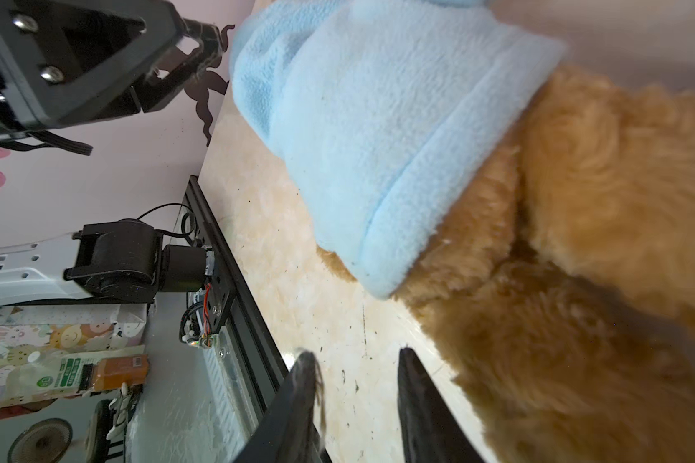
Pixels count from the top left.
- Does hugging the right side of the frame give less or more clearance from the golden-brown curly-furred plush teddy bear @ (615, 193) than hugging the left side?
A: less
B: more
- A
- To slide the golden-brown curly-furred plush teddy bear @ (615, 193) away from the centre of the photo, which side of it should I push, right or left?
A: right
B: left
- B
